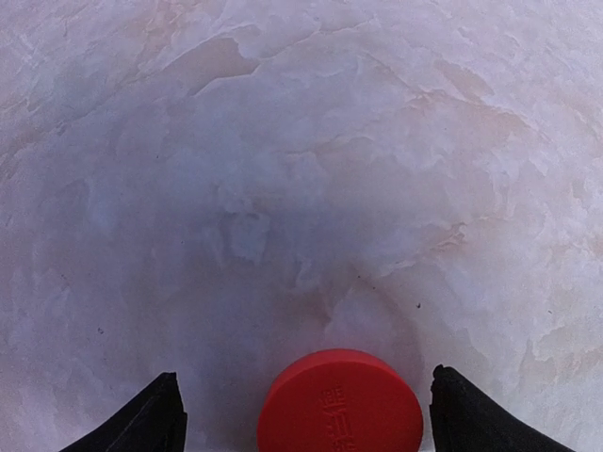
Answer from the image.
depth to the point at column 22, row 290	11.3cm
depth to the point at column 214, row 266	11.4cm
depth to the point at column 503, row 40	13.1cm
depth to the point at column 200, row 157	12.1cm
